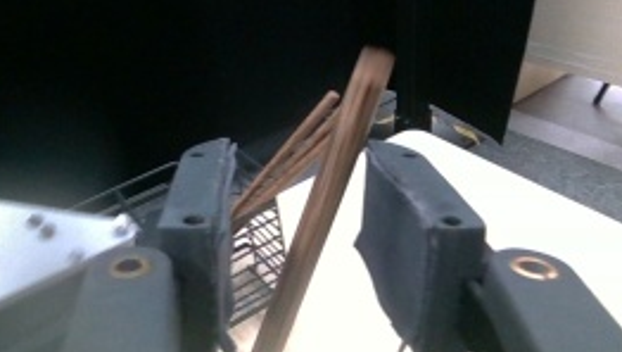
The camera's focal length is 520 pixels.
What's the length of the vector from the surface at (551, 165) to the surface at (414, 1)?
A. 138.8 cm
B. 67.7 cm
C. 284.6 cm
B
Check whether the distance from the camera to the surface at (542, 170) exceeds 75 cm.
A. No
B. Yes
B
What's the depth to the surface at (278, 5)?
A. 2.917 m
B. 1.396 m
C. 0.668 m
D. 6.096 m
B
